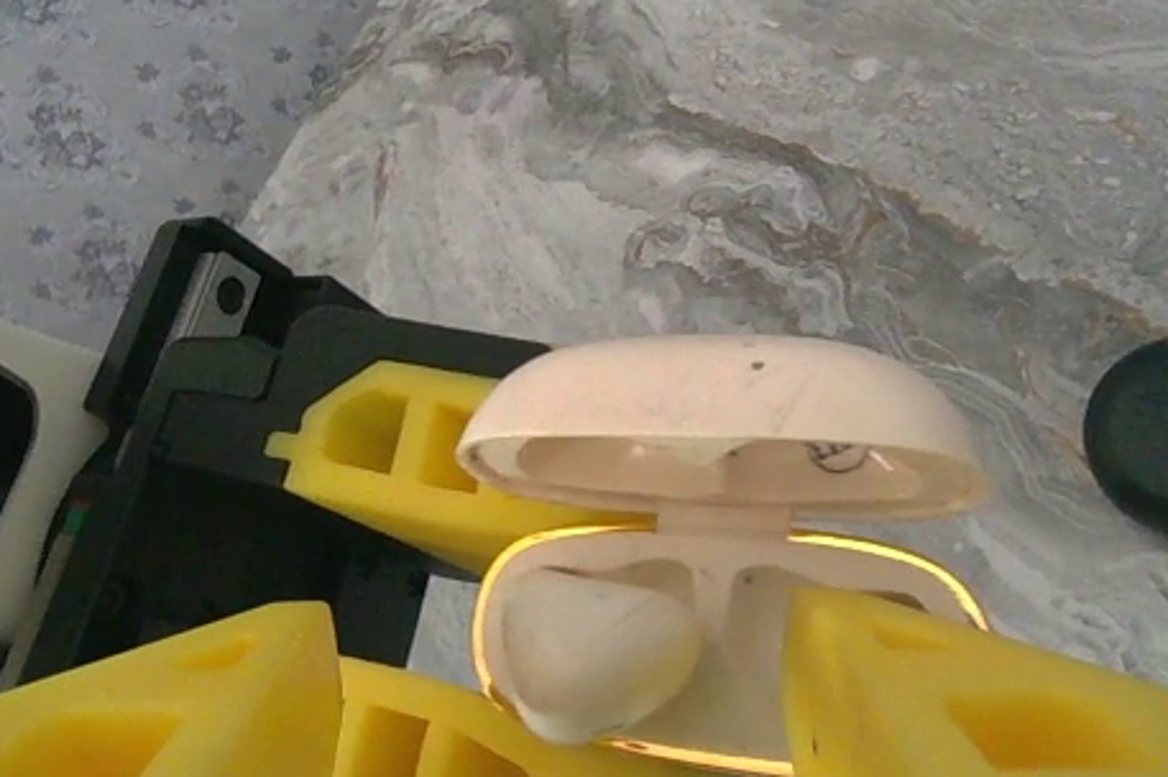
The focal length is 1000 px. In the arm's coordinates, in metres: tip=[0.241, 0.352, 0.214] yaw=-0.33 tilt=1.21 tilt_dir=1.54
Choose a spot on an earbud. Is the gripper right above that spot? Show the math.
Earbud: at (601, 650)
Where the gripper would land: (562, 644)
Offset right in the picture ≈ 0.005 m
Offset up in the picture ≈ -0.002 m
Picture right, in the arm's axes = (cos(yaw), sin(yaw)) = (cos(-0.33), sin(-0.33)) = (0.946, -0.324)
Picture up, in the arm's axes = (-sin(yaw), cos(yaw)) = (0.324, 0.946)
Move = offset right · picture right + offset up · picture up = 0.005 · (0.946, -0.324) + (-0.002) · (0.324, 0.946) = (0.004, -0.004) m
Goal = tip + move = (0.241, 0.352) + (0.004, -0.004) = (0.245, 0.348) m
Distance to move = √(0.004² + (-0.004)²) = 0.006 m
Lined up (within 0.02 m)? 0.006 < 0.02, so yes
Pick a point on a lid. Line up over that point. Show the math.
Lid: at (765, 425)
Where the gripper would land: (562, 644)
Offset right in the picture ≈ 0.027 m
Offset up in the picture ≈ 0.010 m
Picture right, in the arm's axes = (cos(yaw), sin(yaw)) = (cos(-0.33), sin(-0.33)) = (0.946, -0.324)
Picture up, in the arm's axes = (-sin(yaw), cos(yaw)) = (0.324, 0.946)
Move = offset right · picture right + offset up · picture up = 0.027 · (0.946, -0.324) + 0.010 · (0.324, 0.946) = (0.029, 0.001) m
Goal = tip + move = (0.241, 0.352) + (0.029, 0.001) = (0.270, 0.353) m
Distance to move = √(0.029² + 0.001²) = 0.029 m
Already lined up (within 0.02 m)? 0.029 ≥ 0.02, so no
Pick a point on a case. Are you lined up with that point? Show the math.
Case: at (624, 412)
Where the gripper would land: (562, 644)
Offset right in the picture ≈ 0.016 m
Offset up in the picture ≈ 0.014 m
Picture right, in the arm's axes = (cos(yaw), sin(yaw)) = (cos(-0.33), sin(-0.33)) = (0.946, -0.324)
Picture up, in the arm's axes = (-sin(yaw), cos(yaw)) = (0.324, 0.946)
Move = offset right · picture right + offset up · picture up = 0.016 · (0.946, -0.324) + 0.014 · (0.324, 0.946) = (0.020, 0.008) m
Goal = tip + move = (0.241, 0.352) + (0.020, 0.008) = (0.261, 0.360) m
Distance to move = √(0.020² + 0.008²) = 0.022 m
Lined up (within 0.02 m)? 0.022 ≥ 0.02, so no
